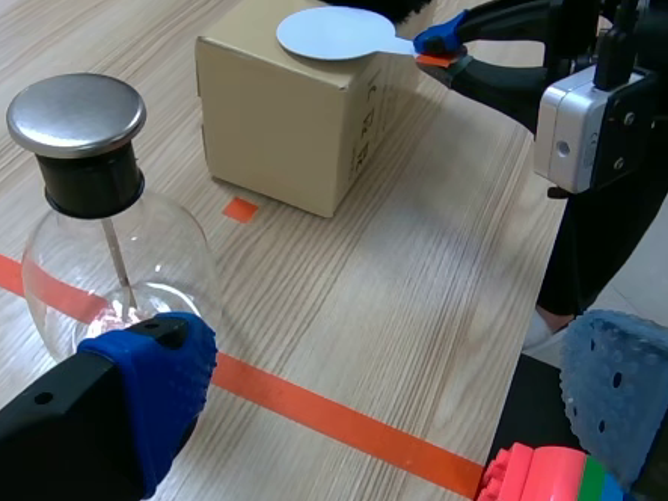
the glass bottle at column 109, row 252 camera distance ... 25.9 cm
